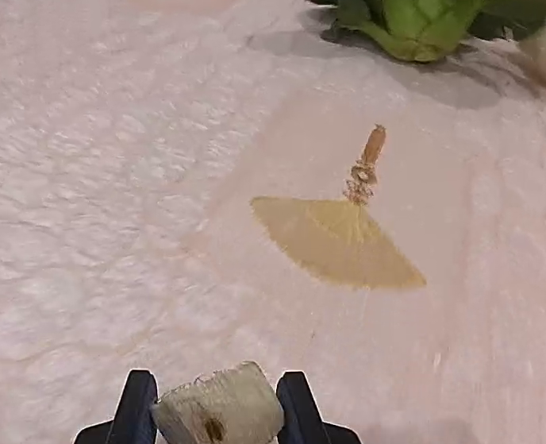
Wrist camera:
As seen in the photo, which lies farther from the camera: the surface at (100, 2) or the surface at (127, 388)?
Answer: It would be the surface at (100, 2).
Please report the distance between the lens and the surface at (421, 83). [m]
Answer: Roughly 0.286 m from the viewpoint.
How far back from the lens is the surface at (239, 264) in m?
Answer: I'd say 0.184 m.
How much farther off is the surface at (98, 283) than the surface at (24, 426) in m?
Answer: That's about 0.042 m.
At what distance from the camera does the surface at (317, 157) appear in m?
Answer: Roughly 0.230 m from the viewpoint.
